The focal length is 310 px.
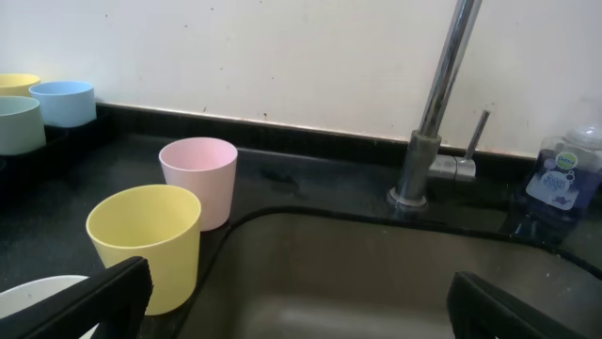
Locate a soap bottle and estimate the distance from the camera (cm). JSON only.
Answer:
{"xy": [564, 179], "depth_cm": 40.0}

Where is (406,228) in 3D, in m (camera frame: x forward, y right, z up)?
(0.389, 0.136, -0.071)

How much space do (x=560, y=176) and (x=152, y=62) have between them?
60.3 cm

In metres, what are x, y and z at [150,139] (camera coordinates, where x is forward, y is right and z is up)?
(0.509, -0.246, 0.054)

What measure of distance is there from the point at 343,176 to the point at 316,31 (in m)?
0.212

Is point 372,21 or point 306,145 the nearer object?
point 372,21

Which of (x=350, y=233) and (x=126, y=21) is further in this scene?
(x=126, y=21)

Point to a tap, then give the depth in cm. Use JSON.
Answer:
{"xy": [437, 104], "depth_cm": 36.2}

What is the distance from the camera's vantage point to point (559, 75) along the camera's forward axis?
433mm

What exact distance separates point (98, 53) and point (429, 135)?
1.661ft

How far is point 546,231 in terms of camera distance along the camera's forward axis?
1.287 feet

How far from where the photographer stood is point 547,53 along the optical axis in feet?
1.384

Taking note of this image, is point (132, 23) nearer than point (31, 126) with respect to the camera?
No

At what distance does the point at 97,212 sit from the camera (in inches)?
8.76

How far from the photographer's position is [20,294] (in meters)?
0.225

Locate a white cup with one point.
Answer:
[39,297]

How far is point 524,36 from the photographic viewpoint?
1.361 ft

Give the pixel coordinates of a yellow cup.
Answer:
(147, 242)

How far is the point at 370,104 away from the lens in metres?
0.475

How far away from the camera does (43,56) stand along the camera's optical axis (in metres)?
0.490

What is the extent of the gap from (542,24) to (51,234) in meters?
0.638

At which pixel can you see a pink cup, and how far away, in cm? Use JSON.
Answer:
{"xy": [198, 179], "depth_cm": 29.2}
